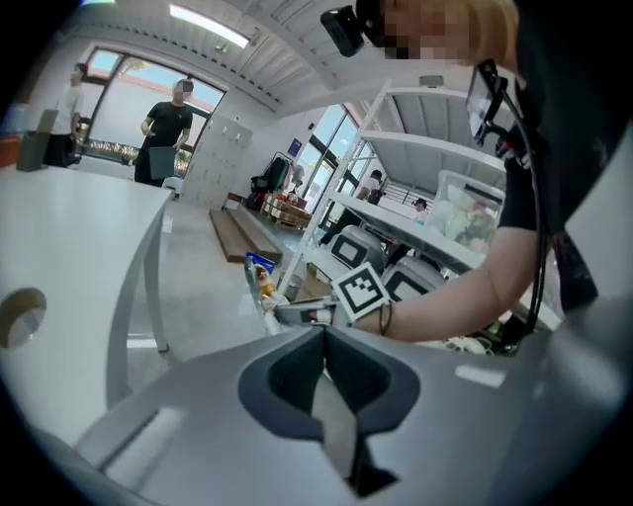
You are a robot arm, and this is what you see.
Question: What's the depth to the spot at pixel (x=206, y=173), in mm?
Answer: approximately 2254 millimeters

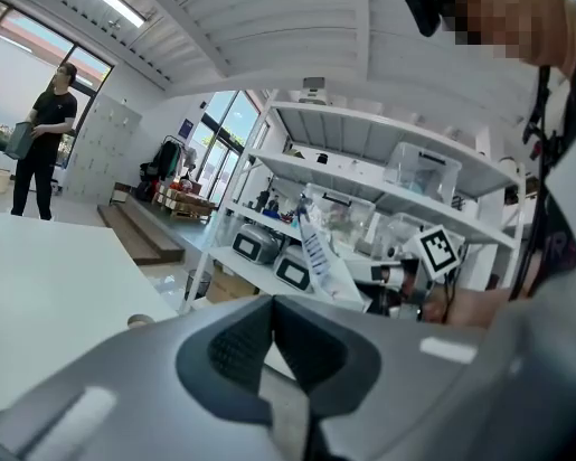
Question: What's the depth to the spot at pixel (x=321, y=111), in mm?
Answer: approximately 972 millimeters

